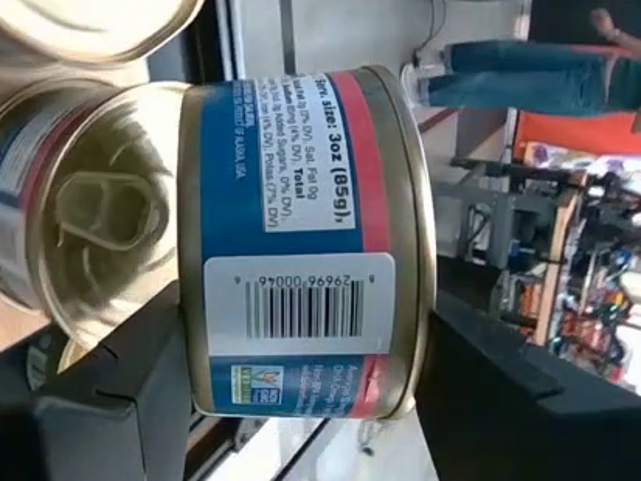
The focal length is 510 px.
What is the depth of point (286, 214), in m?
0.09
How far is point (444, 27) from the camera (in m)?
2.88
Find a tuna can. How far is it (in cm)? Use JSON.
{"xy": [306, 236], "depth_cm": 8.4}
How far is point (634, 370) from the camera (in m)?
3.77
